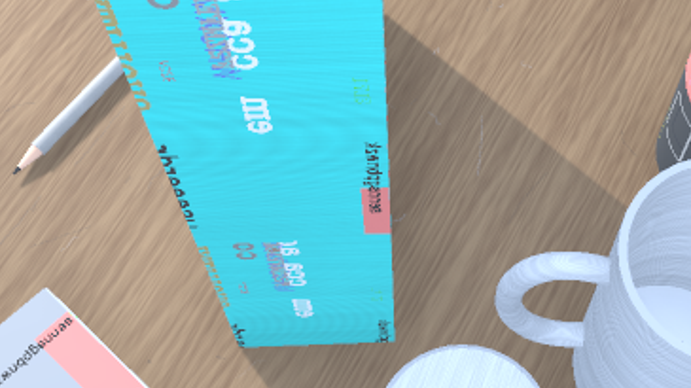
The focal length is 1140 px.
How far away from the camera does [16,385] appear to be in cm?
46.0

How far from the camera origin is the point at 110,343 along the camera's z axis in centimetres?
47.8

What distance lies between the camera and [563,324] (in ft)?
1.44

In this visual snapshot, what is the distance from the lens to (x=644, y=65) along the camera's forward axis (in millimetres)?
526

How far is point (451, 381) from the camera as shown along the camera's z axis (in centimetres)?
35.5

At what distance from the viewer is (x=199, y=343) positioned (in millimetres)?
475
